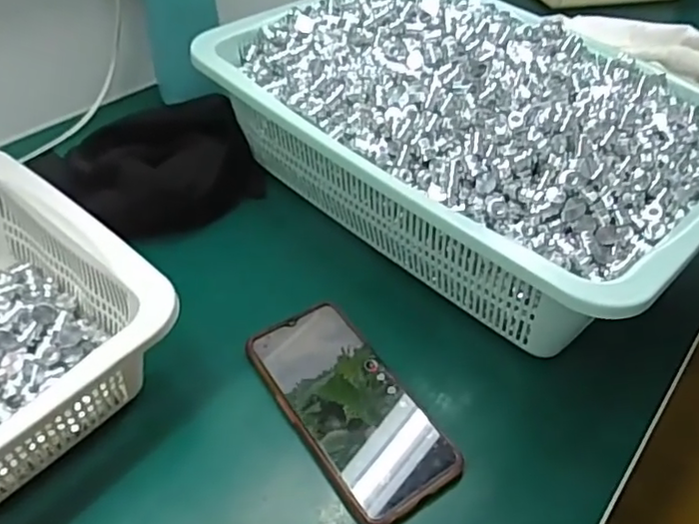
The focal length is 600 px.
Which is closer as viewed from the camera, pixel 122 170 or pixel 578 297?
pixel 578 297

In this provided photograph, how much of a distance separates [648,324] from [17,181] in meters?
0.484

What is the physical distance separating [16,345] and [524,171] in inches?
14.36

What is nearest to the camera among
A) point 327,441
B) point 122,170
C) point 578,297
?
point 578,297

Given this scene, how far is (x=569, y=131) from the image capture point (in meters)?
0.418

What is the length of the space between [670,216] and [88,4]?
612 mm

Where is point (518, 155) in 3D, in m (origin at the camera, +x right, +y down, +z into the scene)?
(0.118, -0.074, 0.409)

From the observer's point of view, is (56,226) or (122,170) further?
(122,170)

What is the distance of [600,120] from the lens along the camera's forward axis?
17.14 inches

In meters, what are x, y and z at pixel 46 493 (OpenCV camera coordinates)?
(-0.180, 0.139, 0.382)

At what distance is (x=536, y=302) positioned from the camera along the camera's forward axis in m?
0.396

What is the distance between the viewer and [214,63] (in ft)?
1.691

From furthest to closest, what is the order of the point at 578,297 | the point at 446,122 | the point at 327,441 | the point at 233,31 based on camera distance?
the point at 233,31 > the point at 446,122 > the point at 327,441 > the point at 578,297

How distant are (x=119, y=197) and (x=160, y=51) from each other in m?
0.203

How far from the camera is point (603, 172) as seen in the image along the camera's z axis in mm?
413

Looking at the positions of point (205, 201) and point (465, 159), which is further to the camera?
point (205, 201)

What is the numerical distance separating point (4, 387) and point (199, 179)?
0.685 feet

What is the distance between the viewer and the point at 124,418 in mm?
420

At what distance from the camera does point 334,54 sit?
52.1 centimetres

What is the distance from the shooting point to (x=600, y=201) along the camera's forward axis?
402 mm

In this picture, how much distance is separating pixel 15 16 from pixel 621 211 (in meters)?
0.608

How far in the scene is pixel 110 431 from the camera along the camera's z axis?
1.352 feet

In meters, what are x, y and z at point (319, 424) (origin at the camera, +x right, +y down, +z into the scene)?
(-0.019, 0.107, 0.402)
